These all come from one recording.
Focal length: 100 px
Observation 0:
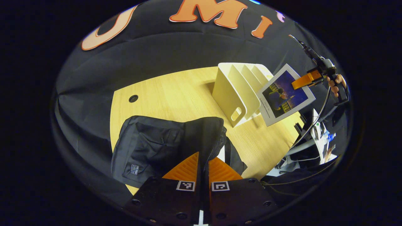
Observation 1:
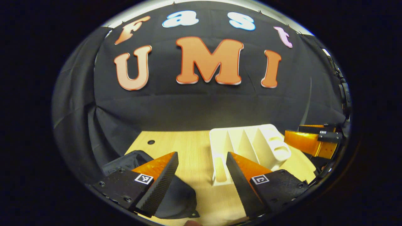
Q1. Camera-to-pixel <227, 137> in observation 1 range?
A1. Pixel <227, 137> in observation 1 is at a depth of 42.8 centimeters.

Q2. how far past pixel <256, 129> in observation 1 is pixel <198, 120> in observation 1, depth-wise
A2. Behind pixel <256, 129> in observation 1, at a greater camera distance, sits pixel <198, 120> in observation 1, by 25.5 centimeters.

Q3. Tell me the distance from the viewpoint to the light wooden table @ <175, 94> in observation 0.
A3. In camera coordinates, the light wooden table @ <175, 94> in observation 0 has a depth of 49.6 centimeters.

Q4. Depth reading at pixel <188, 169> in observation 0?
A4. Looking through the camera, pixel <188, 169> in observation 0 is about 9.3 centimeters away.

